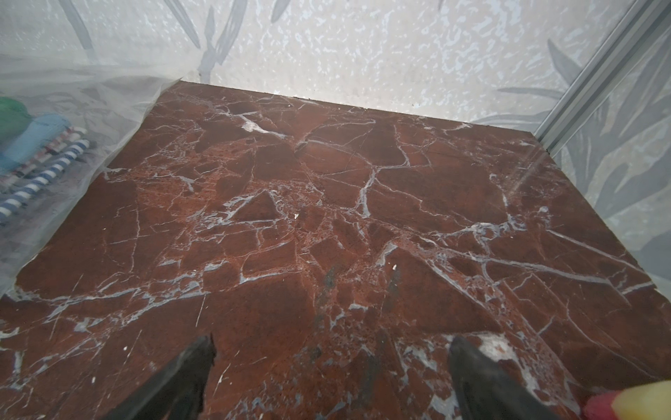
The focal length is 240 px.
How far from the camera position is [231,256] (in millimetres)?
200

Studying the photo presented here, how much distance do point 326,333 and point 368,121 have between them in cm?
29.6

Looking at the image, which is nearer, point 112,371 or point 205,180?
point 112,371

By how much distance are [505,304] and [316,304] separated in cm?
15.7

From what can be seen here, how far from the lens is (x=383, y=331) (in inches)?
6.77

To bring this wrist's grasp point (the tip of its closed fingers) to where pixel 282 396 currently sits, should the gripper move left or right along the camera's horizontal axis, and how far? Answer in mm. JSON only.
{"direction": "left", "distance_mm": 28}

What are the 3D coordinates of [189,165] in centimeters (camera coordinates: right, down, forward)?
(-15.6, -4.8, 26.6)

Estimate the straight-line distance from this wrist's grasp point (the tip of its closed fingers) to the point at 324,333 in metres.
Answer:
0.078

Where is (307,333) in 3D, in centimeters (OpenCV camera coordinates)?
(-1.5, 8.0, 16.6)

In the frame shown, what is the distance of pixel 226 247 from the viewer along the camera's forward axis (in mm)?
204

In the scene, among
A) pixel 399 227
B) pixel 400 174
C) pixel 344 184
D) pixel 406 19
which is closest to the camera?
pixel 399 227

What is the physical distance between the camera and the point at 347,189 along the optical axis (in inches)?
10.44

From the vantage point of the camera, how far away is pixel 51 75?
14.45 inches

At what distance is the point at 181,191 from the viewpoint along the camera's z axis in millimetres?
240

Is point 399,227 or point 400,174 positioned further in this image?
point 400,174

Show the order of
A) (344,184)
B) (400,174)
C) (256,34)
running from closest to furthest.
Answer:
1. (344,184)
2. (400,174)
3. (256,34)

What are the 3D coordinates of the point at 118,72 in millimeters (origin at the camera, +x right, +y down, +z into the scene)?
(-353, -218, 396)

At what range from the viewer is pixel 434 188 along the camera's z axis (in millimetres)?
281

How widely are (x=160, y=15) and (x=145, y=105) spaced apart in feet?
0.488

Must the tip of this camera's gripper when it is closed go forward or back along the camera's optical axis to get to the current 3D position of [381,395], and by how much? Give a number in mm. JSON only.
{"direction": "forward", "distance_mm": 53}

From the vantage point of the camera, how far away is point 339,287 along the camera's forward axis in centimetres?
19.1

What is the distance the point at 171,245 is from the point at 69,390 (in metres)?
0.097

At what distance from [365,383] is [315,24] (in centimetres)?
42.1

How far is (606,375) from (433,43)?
392 millimetres

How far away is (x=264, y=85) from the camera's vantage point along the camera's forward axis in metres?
0.421

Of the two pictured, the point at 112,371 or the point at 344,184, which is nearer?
the point at 112,371

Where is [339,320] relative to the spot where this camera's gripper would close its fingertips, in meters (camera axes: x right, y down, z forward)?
(0.008, 0.024, 0.079)
